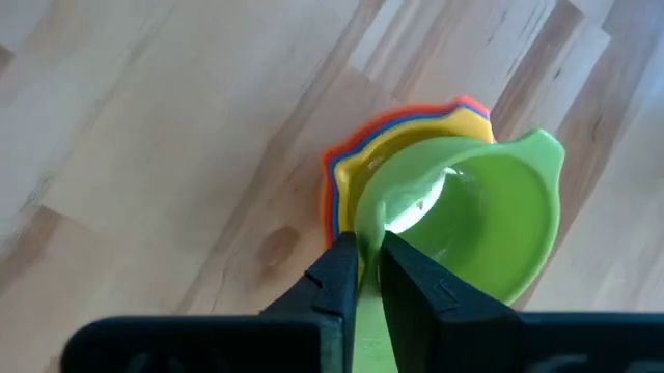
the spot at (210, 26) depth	17.4 centimeters
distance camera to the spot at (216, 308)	18.1 centimeters
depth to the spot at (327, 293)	6.5 centimeters
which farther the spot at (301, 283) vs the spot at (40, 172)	The spot at (40, 172)
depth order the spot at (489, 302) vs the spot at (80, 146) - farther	The spot at (80, 146)
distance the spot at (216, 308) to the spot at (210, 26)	15.0 centimeters
